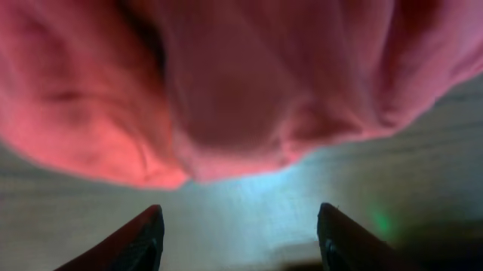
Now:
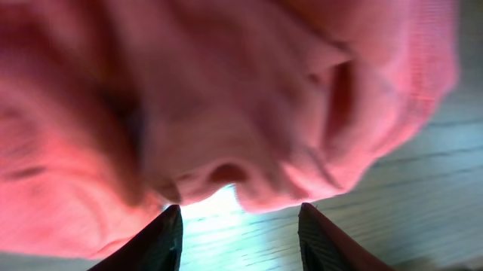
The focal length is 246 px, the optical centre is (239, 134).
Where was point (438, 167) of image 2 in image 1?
out of view
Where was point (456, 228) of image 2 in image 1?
out of view
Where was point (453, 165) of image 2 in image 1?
out of view
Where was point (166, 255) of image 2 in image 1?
on the gripper
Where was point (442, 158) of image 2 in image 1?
out of view
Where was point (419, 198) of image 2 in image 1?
out of view
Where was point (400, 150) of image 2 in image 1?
out of view
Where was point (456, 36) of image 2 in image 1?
out of view
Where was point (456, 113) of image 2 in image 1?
out of view
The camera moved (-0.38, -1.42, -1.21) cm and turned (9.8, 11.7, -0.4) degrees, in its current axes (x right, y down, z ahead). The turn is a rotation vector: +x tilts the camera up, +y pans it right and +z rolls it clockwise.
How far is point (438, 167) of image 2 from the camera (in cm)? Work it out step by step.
Match in image 1: out of view, so can't triangulate
Depth ≈ 15.7 cm
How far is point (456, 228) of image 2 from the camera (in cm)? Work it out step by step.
Match in image 1: out of view, so can't triangulate
Depth ≈ 18.2 cm
